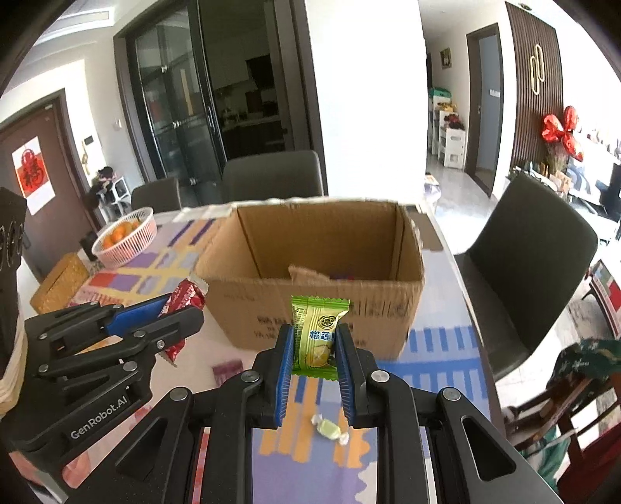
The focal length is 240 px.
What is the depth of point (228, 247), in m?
0.310
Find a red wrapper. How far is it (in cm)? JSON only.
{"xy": [186, 294], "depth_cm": 14.1}
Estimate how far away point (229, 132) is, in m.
3.048
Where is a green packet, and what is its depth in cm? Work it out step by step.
Position in the image: (315, 315)
Endpoints: (313, 377), (320, 297)
Apparent size = √((320 - 313)² + (377 - 297)²) = 80 px
True size ≈ 4.2 cm
Depth = focal length × true size / apparent size = 240 × 4.2 / 80 = 12.6 cm
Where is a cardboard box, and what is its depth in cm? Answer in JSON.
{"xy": [367, 242], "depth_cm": 33.7}
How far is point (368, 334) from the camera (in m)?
0.242
